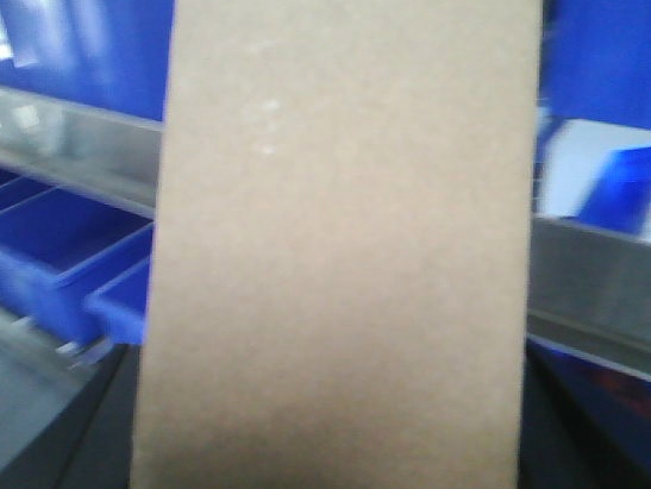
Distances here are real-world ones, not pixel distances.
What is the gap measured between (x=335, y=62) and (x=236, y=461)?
2.17 inches

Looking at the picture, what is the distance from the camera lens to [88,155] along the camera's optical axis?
65.0 centimetres

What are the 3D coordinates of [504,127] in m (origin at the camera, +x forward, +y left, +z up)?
(0.081, -0.024, 0.016)

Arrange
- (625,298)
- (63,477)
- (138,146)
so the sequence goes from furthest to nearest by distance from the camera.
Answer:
(138,146), (625,298), (63,477)

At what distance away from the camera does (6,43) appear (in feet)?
2.135

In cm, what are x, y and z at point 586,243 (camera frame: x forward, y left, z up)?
(41.0, -17.8, 0.1)

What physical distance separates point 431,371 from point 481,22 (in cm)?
4.8

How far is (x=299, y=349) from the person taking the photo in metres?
0.081

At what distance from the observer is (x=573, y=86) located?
24.29 inches

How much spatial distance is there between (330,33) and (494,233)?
1.38 inches

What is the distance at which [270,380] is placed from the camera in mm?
81

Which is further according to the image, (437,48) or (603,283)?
(603,283)

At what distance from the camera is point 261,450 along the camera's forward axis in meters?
0.081

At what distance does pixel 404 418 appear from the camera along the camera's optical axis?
80mm

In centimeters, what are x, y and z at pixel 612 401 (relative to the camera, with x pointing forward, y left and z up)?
(8.5, -4.0, -2.2)

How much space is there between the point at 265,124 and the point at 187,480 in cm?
4.8

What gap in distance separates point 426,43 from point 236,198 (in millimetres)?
33

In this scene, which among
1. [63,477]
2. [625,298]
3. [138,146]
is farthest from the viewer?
[138,146]

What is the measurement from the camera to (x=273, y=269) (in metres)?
0.080

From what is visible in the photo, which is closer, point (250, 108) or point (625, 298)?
point (250, 108)

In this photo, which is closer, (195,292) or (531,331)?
(195,292)

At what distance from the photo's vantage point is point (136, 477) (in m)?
0.078
